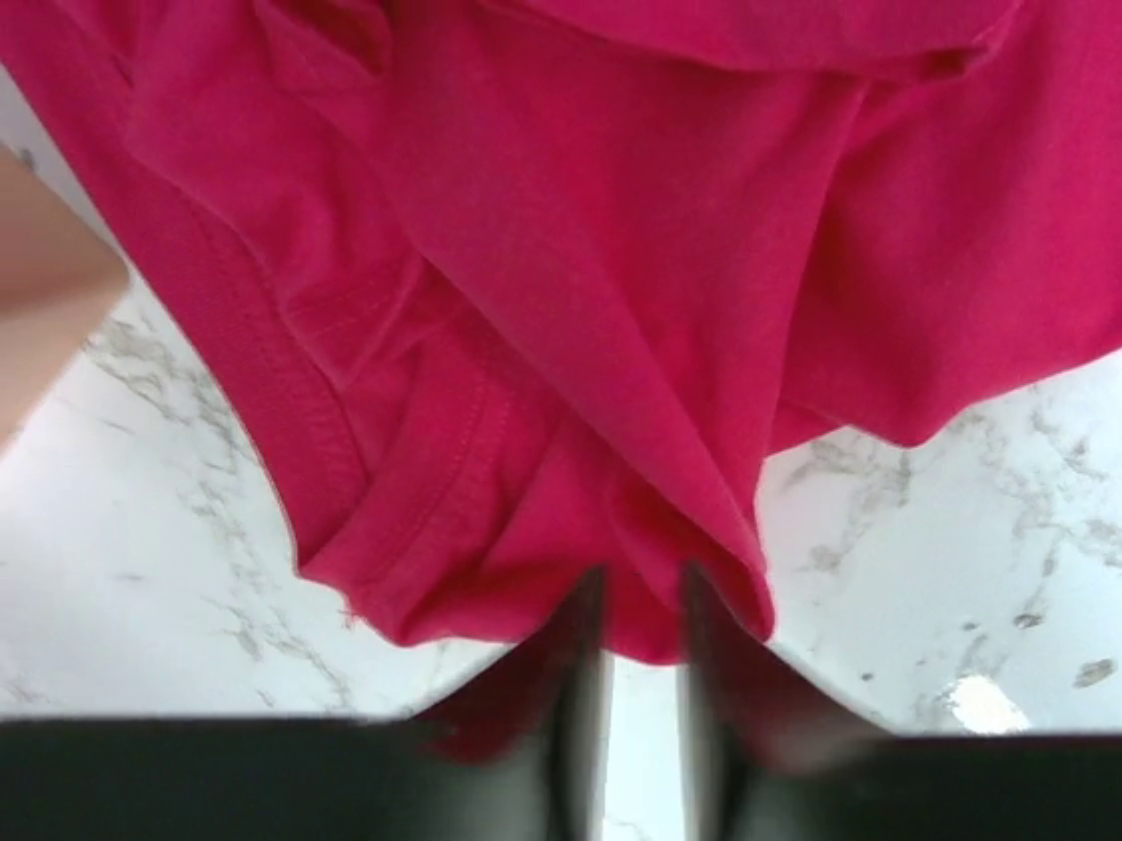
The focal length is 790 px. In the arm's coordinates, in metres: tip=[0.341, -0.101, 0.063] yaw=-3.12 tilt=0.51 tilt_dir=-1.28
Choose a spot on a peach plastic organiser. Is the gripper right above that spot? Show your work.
Peach plastic organiser: pixel (64, 278)
Going straight down, the gripper lands at: (659, 523)
Error right in the picture: about -0.137 m
Error up in the picture: about 0.051 m
Picture right, in the arm's axes = (cos(yaw), sin(yaw)) = (cos(-3.12), sin(-3.12)) = (-1.000, -0.022)
Picture up, in the arm's axes = (-sin(yaw), cos(yaw)) = (0.022, -1.000)
Move = error right * picture right + error up * picture up = -0.137 * (-1.000, -0.022) + 0.051 * (0.022, -1.000) = (0.138, -0.048) m
Goal = tip + move = (0.341, -0.101) + (0.138, -0.048) = (0.479, -0.149) m
Distance to move = sqrt(0.138^2 + (-0.048)^2) = 0.146 m
Lined up (within 0.02 m)? 0.146 >= 0.02, so no
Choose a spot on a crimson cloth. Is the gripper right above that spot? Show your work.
Crimson cloth: pixel (516, 268)
Going straight down, the gripper lands at: (659, 523)
Error right in the picture: about -0.024 m
Error up in the picture: about 0.057 m
Picture right, in the arm's axes = (cos(yaw), sin(yaw)) = (cos(-3.12), sin(-3.12)) = (-1.000, -0.022)
Picture up, in the arm's axes = (-sin(yaw), cos(yaw)) = (0.022, -1.000)
Move = error right * picture right + error up * picture up = -0.024 * (-1.000, -0.022) + 0.057 * (0.022, -1.000) = (0.025, -0.056) m
Goal = tip + move = (0.341, -0.101) + (0.025, -0.056) = (0.366, -0.157) m
Distance to move = sqrt(0.025^2 + (-0.056)^2) = 0.061 m
Lined up (within 0.02 m)? 0.061 >= 0.02, so no
